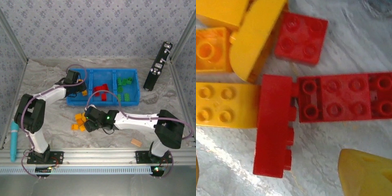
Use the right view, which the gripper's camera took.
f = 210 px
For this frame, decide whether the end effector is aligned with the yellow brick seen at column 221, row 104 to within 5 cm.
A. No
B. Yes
B. Yes
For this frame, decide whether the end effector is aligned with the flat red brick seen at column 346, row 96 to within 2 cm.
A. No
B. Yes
A. No
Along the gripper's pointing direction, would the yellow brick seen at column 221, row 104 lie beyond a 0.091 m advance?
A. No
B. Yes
A. No
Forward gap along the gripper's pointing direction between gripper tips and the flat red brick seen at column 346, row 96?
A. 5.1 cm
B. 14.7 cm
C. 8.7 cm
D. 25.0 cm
A. 5.1 cm
